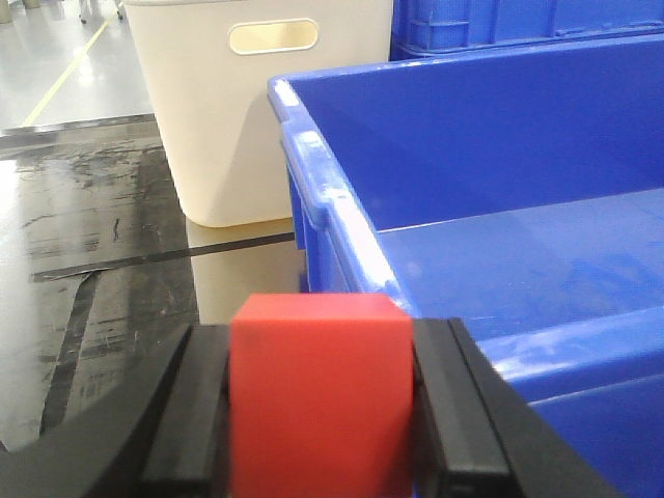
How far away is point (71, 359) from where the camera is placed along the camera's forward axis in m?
0.401

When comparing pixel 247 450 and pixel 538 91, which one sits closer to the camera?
pixel 247 450

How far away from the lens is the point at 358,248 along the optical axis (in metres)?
0.212

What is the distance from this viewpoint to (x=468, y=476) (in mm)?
67

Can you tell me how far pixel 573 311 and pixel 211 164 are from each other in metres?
0.349

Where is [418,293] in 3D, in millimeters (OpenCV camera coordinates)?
(84, 58, 441)

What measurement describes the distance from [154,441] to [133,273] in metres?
0.448

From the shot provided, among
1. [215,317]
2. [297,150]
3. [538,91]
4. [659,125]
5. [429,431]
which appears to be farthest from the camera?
[659,125]

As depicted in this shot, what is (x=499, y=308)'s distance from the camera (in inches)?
16.58

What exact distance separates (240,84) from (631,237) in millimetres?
397

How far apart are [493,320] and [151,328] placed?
0.279 metres

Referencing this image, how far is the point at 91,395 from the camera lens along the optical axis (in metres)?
0.368

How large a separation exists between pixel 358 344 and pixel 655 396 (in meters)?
0.173

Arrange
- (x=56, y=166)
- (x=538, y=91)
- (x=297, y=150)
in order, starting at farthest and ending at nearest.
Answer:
(x=56, y=166) → (x=538, y=91) → (x=297, y=150)

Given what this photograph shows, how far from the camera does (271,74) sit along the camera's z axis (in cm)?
46.6

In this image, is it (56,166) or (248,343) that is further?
(56,166)

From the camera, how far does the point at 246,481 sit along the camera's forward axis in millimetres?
89

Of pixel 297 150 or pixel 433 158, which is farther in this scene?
pixel 433 158

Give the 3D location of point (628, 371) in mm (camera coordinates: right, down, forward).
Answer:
(98, 47, 165)

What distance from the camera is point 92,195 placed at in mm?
636

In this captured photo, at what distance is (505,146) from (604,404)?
13.87 inches

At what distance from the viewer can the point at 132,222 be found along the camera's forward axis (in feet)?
1.889

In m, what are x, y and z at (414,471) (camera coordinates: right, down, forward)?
(0.016, 0.042, 0.089)
